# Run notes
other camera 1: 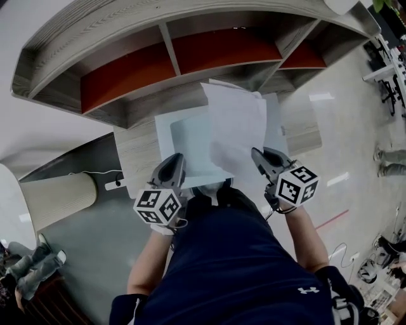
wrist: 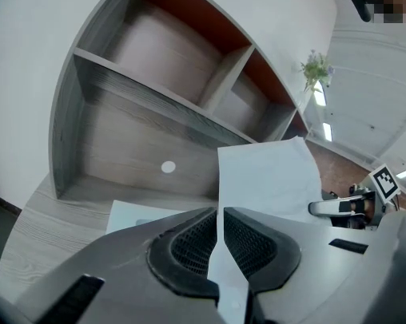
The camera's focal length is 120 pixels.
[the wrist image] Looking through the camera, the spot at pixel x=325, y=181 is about 356.2 cm away.
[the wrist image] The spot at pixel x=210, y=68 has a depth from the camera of 30.8 cm.
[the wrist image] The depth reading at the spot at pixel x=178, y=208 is 44.8 cm.
